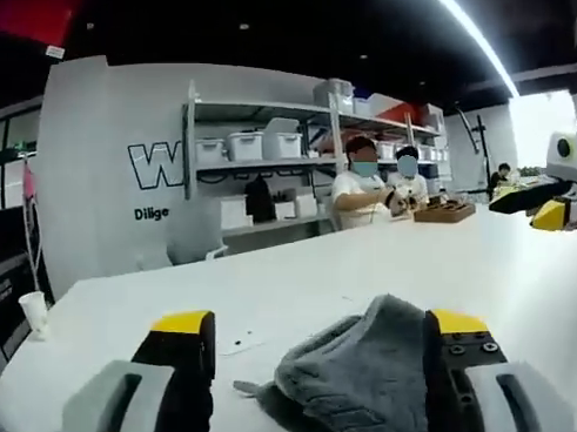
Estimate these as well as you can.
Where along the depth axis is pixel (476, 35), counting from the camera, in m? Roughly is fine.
1.63
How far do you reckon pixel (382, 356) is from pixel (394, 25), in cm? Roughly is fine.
326
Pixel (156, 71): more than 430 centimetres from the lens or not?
Nope
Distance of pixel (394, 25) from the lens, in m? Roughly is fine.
2.11
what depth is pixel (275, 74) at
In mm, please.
2914
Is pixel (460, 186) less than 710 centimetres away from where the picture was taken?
Yep
